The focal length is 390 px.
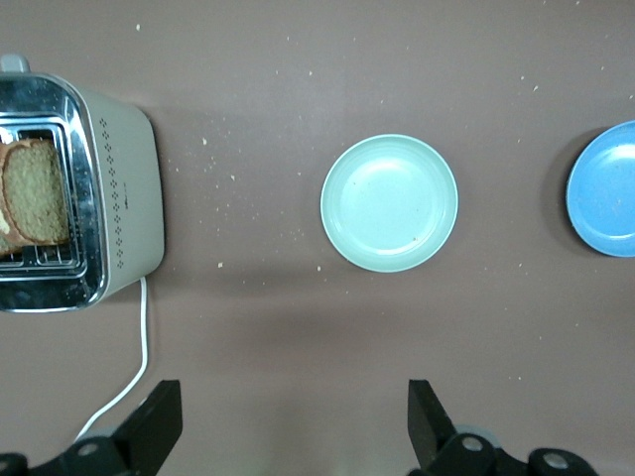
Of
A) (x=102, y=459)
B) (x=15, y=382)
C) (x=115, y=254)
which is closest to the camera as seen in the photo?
(x=102, y=459)

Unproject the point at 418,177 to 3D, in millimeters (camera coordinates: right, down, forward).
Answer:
(142, -95, 562)

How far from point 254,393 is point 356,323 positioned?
20.4 cm

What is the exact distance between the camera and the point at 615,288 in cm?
59.9

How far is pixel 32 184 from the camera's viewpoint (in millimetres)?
370

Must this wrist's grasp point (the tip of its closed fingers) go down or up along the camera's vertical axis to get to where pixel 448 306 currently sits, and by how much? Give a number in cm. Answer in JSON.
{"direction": "down", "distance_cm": 4.0}

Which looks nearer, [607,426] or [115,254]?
[115,254]

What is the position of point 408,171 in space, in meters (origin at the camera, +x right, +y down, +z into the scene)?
(0.128, -0.104, 0.560)

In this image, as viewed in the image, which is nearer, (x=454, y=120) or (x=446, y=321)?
(x=454, y=120)

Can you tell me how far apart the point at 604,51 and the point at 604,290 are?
1.159 feet

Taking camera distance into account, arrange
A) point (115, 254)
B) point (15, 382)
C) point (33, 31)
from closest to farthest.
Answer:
point (115, 254)
point (33, 31)
point (15, 382)

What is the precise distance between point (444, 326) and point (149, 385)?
0.486 metres

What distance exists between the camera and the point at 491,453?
100 millimetres

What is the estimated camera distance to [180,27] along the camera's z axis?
530 mm

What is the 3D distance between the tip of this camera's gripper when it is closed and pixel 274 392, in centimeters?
50.3

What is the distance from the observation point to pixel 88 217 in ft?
1.307

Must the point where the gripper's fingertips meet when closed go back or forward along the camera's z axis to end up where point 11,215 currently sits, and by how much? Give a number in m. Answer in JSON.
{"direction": "forward", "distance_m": 0.190}

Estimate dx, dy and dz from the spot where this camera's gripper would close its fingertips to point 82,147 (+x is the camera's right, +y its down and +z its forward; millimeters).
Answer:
(-230, -158, 222)

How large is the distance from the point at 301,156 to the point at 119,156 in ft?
0.782

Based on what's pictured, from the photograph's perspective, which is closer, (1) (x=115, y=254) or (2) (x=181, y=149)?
(1) (x=115, y=254)

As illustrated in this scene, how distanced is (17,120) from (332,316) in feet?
1.505

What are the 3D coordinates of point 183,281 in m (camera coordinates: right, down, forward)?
(-0.213, 0.060, 0.594)

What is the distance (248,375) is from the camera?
62.2cm

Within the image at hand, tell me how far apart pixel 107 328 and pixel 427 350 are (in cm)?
51.1

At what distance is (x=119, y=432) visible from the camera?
0.381ft

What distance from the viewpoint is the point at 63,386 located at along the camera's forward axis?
2.045 ft

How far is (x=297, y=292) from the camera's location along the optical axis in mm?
598
